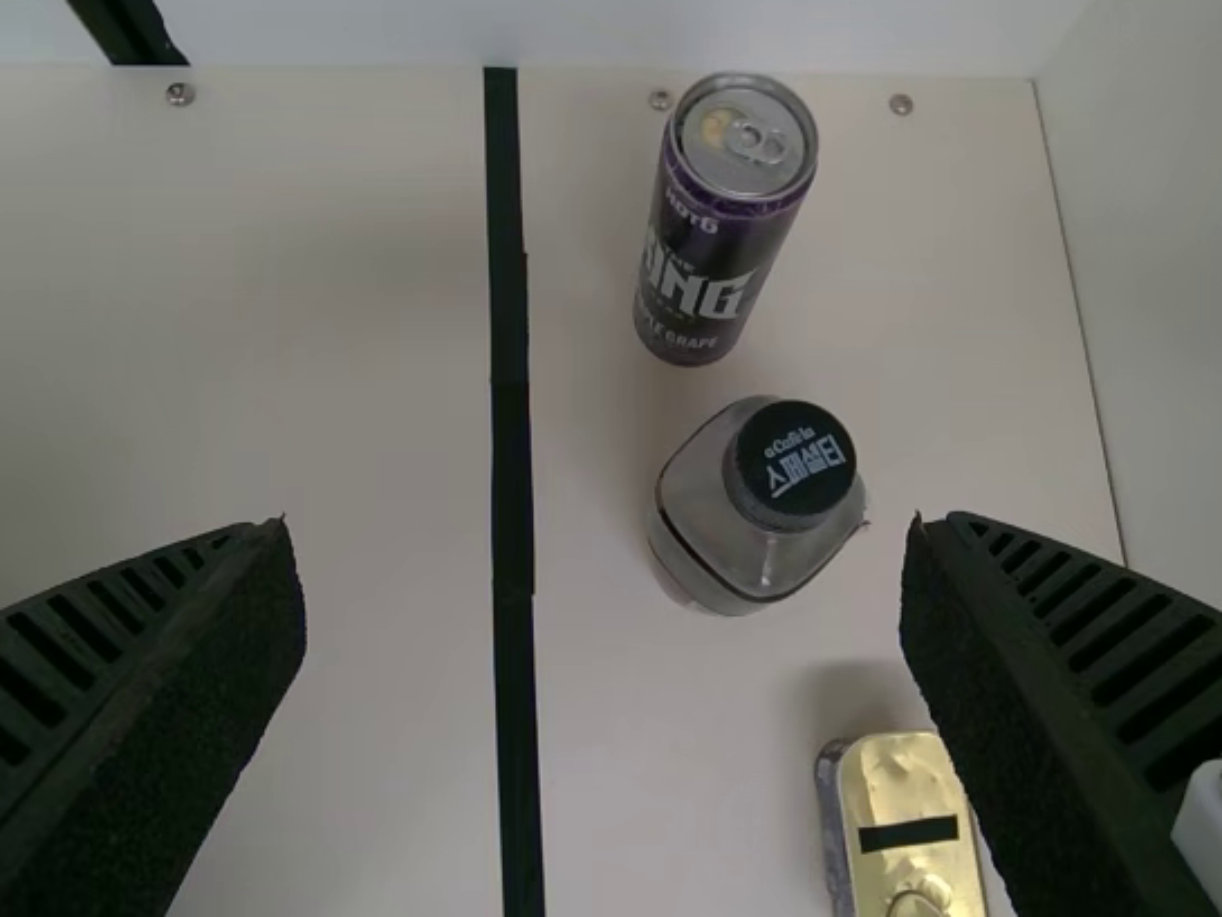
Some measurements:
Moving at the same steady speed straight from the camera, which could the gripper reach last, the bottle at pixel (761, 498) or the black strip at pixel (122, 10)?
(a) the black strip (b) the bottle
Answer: a
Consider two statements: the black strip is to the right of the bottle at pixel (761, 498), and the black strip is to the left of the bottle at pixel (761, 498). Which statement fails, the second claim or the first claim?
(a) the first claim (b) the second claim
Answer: a
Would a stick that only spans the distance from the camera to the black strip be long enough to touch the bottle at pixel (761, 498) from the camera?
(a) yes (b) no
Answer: a
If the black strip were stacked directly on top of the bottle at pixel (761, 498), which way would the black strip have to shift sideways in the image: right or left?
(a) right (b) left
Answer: a
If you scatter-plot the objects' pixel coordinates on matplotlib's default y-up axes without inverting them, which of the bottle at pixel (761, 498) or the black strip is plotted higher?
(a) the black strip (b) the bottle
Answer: b
